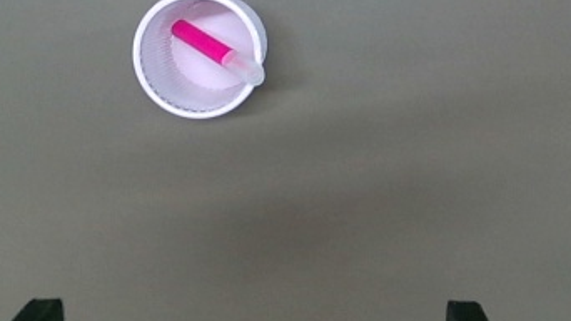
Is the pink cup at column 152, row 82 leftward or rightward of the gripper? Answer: Left
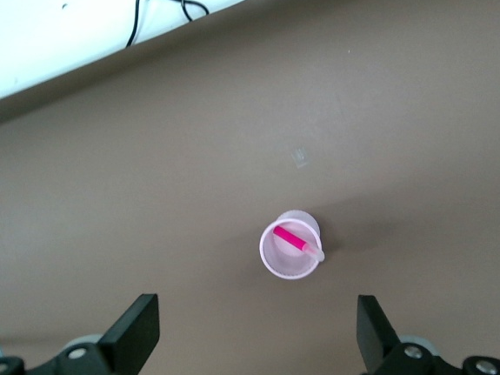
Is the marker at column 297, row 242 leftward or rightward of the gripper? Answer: Right
